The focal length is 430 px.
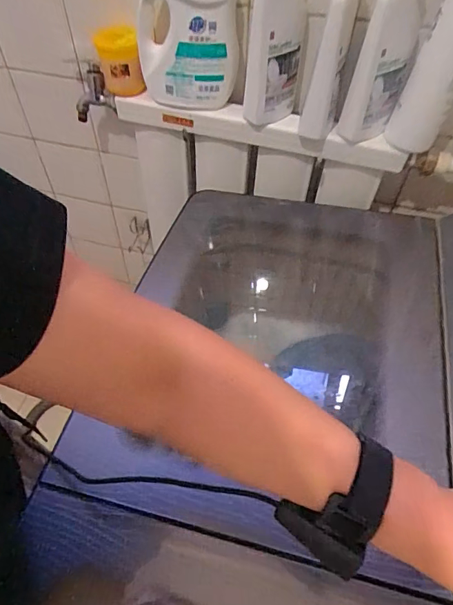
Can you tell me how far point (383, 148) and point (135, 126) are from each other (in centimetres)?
45.3

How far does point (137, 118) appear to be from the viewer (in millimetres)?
792

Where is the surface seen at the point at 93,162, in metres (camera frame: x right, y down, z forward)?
(-0.312, -0.328, 1.000)

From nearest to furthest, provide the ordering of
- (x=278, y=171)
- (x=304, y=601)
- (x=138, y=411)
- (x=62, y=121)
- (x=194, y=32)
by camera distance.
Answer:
(x=138, y=411), (x=304, y=601), (x=194, y=32), (x=278, y=171), (x=62, y=121)

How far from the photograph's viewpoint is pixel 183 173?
3.019 feet

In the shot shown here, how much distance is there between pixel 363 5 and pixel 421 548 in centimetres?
66.3

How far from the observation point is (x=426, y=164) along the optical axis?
677 millimetres

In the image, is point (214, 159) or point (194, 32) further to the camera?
point (214, 159)

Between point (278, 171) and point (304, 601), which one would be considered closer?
point (304, 601)

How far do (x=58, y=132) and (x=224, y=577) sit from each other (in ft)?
3.002

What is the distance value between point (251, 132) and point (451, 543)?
635 millimetres

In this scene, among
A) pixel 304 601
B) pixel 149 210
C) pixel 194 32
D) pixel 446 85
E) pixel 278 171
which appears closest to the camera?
pixel 304 601

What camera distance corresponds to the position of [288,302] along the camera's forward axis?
98.0cm

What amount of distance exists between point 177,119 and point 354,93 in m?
0.303

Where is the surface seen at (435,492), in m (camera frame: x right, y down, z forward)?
(0.146, 0.132, 0.311)

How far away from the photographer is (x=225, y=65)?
693 mm

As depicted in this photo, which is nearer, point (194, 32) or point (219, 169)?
point (194, 32)

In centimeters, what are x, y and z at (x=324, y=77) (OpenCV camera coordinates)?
(14.1, -32.4, 62.0)

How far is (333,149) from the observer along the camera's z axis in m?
0.705

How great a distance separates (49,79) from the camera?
2.812 ft

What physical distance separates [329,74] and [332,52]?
0.034 m

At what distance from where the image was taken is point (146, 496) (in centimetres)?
44.2

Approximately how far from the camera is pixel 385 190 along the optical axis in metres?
0.789
